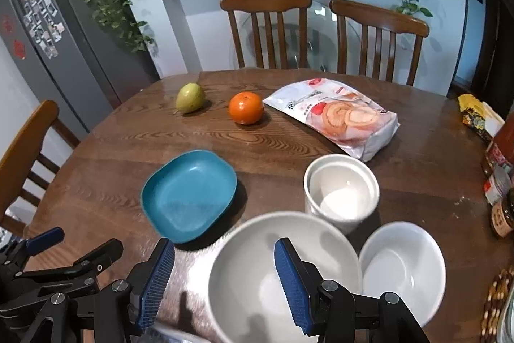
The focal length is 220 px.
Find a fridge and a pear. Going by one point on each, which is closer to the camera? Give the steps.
Fridge: at (71, 60), depth ≈ 85.4 cm
Pear: at (190, 100), depth ≈ 41.5 cm
Compare the depths: 41.5 < 85.4
Closer to the camera: pear
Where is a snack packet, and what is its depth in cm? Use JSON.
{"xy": [330, 106], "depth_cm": 30.5}
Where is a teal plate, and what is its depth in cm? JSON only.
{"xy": [190, 193], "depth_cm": 32.3}
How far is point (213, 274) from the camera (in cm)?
19.6
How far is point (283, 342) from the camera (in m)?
0.162
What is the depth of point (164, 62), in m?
1.262
